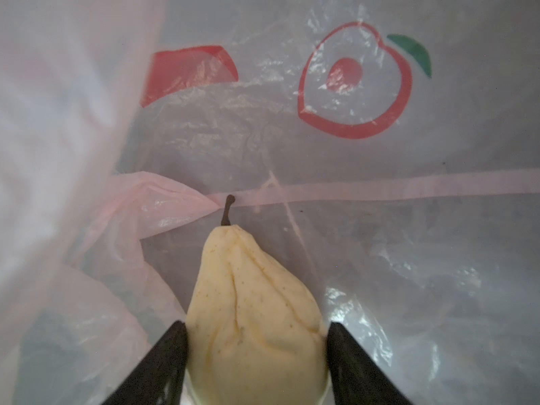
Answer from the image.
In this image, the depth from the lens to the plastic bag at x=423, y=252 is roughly 12.0 centimetres.
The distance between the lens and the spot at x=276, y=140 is 12.7 centimetres.
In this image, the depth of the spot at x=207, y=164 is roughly 13.4 centimetres.
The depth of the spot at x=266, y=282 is 9.1 centimetres.
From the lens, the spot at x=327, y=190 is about 12.5 centimetres away.
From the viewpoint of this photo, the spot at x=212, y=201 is 13.4 centimetres away.
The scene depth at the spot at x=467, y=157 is 11.3 centimetres.
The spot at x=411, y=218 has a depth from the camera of 12.0 centimetres.
